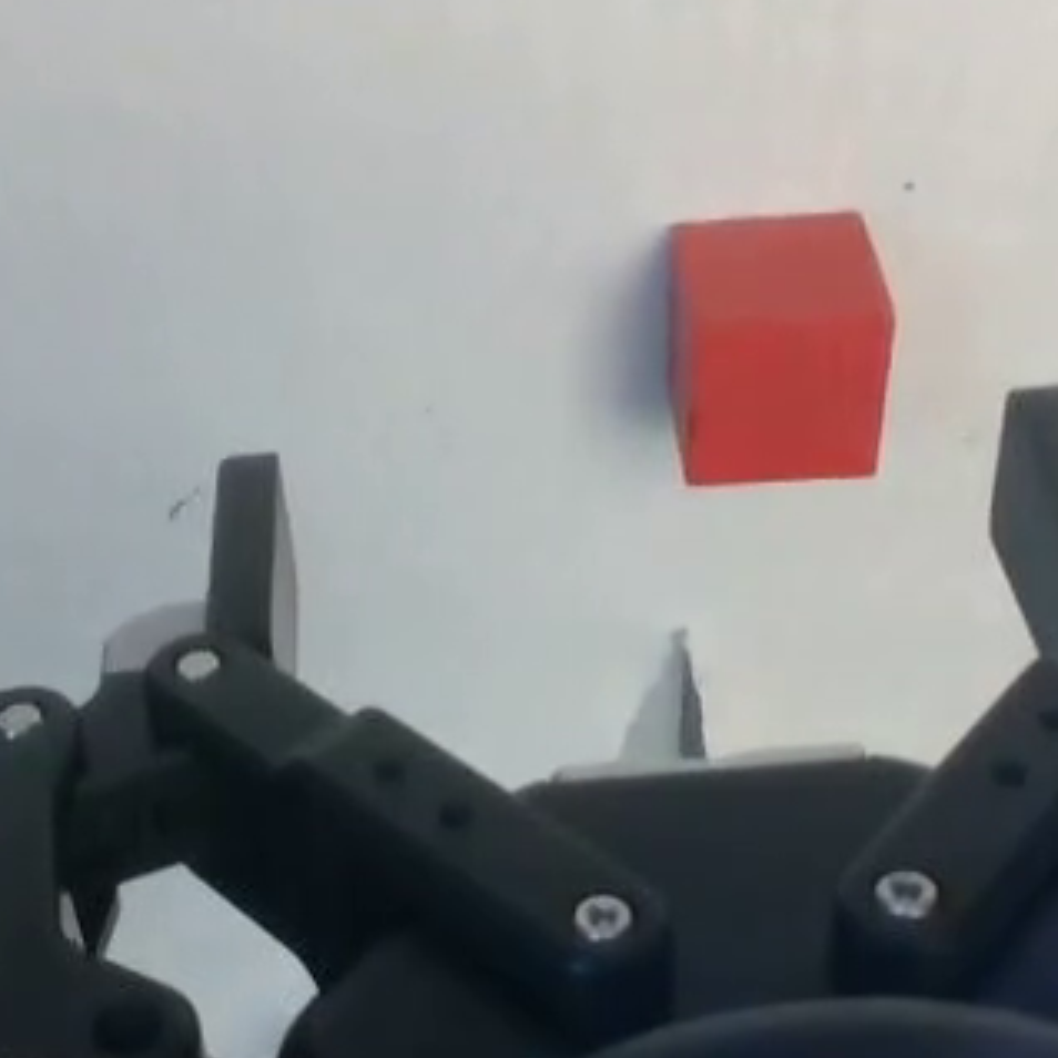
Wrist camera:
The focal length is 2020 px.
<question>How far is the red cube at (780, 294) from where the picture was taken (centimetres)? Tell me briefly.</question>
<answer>The red cube at (780, 294) appears at a camera distance of 49.6 cm.</answer>
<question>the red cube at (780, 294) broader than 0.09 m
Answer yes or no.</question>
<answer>No.</answer>
